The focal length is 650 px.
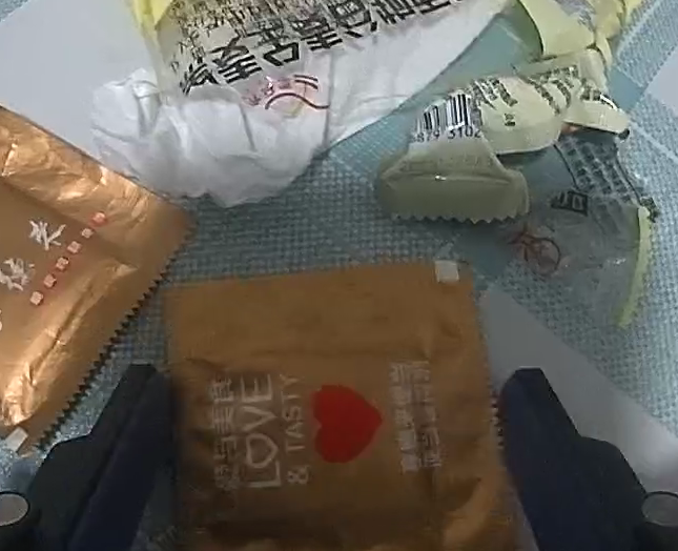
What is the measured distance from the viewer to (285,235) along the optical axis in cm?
13.3

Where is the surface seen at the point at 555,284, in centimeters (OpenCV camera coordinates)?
(4.5, 0.2, 12.9)

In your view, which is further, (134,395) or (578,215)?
(578,215)

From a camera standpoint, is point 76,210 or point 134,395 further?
point 76,210

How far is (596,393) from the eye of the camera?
12.2 cm

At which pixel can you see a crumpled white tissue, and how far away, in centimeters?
(206,146), 12.4 centimeters

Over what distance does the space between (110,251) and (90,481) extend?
0.189ft

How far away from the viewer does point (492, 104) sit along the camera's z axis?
127 millimetres

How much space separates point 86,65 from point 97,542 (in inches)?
4.58

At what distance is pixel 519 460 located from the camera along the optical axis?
0.105m

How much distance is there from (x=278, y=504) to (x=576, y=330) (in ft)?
0.222

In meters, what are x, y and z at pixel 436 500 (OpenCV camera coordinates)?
(0.018, 0.041, 0.112)

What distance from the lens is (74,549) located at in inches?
2.83

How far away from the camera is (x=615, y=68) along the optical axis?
0.150 metres

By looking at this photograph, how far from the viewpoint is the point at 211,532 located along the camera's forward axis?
109 mm

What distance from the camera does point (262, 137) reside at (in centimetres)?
12.5

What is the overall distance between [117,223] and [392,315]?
60mm

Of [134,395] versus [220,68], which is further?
[220,68]
